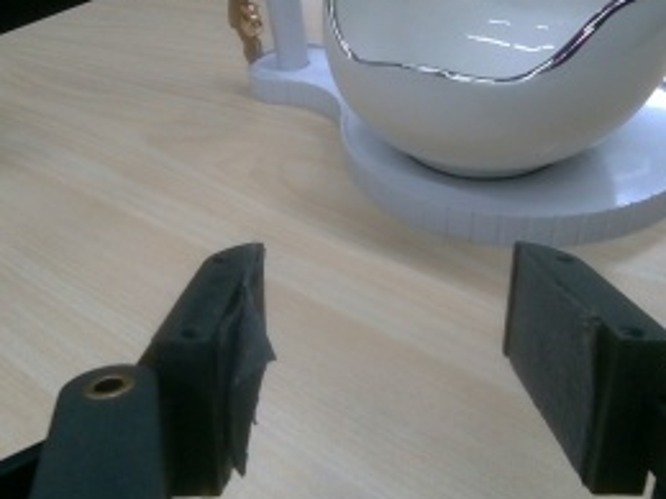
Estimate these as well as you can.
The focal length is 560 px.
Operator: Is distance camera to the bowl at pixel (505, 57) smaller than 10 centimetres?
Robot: No
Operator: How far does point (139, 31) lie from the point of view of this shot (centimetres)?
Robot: About 46.3 centimetres
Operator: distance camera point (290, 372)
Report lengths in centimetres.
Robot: About 18.5 centimetres
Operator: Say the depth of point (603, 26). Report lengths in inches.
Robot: About 6.5 inches
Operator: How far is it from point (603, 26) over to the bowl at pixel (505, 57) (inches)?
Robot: About 3.7 inches
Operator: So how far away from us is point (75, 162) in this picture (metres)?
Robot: About 0.306 metres
